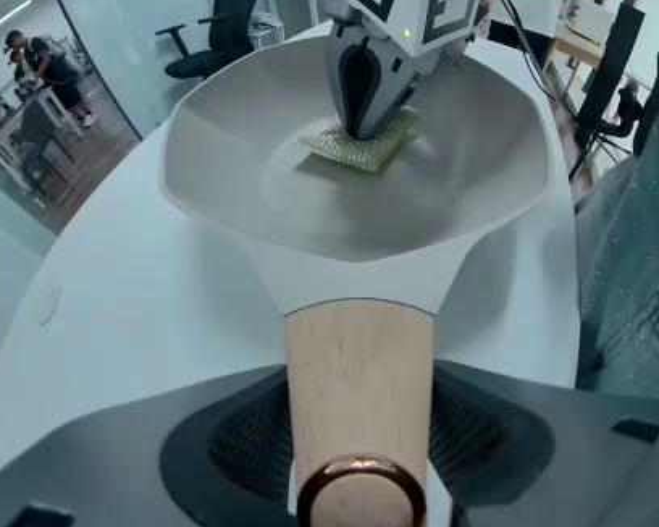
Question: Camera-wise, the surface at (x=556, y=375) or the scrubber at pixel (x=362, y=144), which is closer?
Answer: the surface at (x=556, y=375)

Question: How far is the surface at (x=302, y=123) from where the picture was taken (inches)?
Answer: about 10.9 in

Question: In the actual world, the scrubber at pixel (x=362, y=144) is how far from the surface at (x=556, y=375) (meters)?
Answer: about 0.274 m

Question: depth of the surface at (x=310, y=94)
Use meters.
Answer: about 0.264 m

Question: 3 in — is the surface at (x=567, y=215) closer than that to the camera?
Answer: no

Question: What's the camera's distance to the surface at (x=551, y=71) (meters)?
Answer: about 1.663 m

